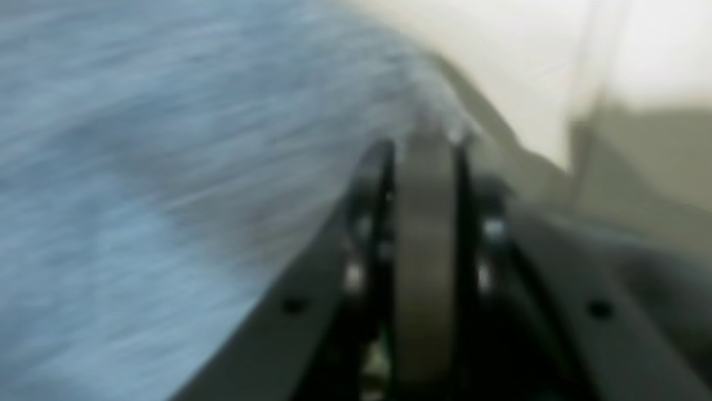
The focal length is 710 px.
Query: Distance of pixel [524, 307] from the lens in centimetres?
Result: Roughly 8.5 centimeters.
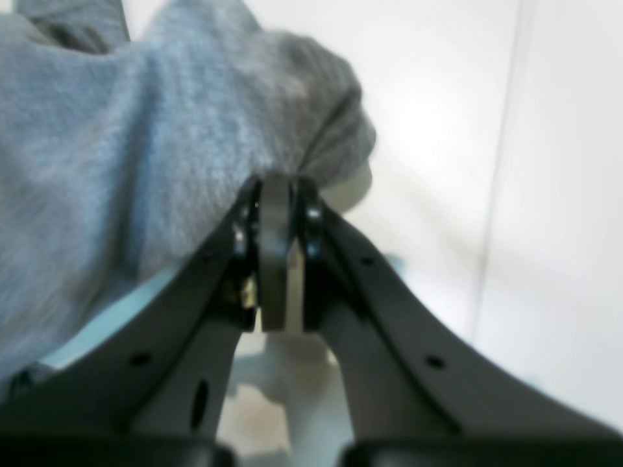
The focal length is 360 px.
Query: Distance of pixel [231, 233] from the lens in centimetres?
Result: Roughly 9.2 centimeters.
